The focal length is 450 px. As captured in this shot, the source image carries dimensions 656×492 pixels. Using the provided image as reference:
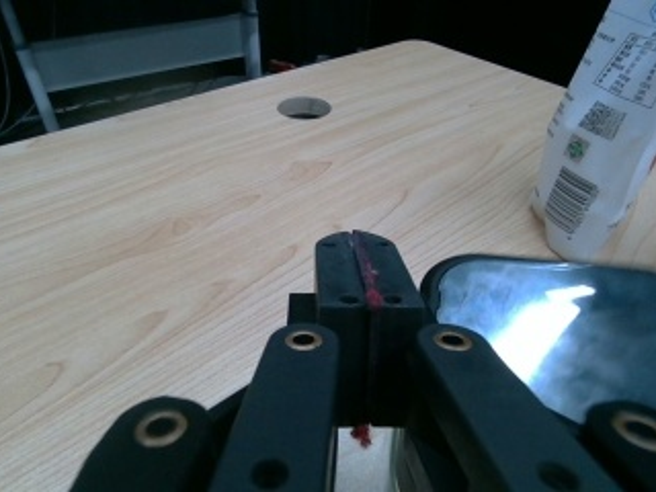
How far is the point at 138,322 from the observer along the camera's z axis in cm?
21.6

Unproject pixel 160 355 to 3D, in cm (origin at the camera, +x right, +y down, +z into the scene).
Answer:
(-7.8, 5.1, 20.3)

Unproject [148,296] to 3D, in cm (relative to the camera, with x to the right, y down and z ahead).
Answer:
(-9.5, 2.7, 23.0)

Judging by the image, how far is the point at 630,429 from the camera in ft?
0.175

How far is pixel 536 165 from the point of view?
1.150ft

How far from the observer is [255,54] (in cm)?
162.0

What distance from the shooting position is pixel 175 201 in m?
0.293

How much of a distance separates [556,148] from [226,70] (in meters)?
1.606

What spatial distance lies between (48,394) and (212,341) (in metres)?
0.072

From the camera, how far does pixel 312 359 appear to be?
66mm

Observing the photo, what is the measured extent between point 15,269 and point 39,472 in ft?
0.410

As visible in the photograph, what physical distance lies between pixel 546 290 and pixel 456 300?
20 millimetres

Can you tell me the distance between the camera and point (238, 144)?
35.4 cm

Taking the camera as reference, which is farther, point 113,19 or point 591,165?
point 113,19

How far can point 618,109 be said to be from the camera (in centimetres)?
22.7

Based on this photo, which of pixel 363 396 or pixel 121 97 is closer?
pixel 363 396

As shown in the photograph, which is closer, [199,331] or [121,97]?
[199,331]
